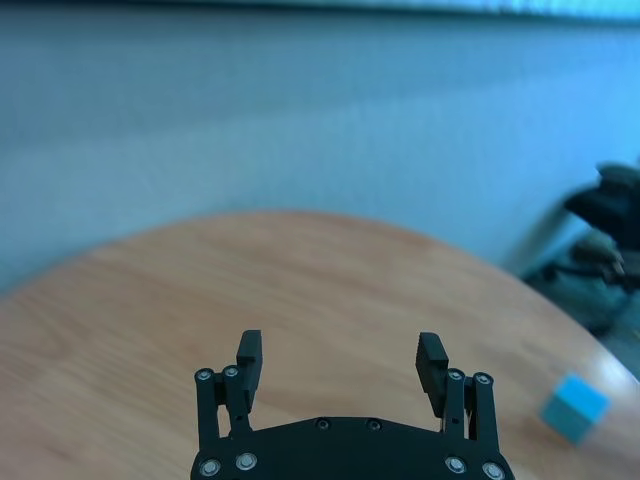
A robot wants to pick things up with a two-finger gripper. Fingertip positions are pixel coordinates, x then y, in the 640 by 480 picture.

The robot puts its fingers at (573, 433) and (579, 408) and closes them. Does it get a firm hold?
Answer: No

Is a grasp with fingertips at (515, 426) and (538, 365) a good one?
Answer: No

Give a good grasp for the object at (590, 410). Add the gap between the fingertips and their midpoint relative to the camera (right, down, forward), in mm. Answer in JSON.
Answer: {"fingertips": [[532, 387], [612, 445]], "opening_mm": 58, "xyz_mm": [192, 129, 294]}

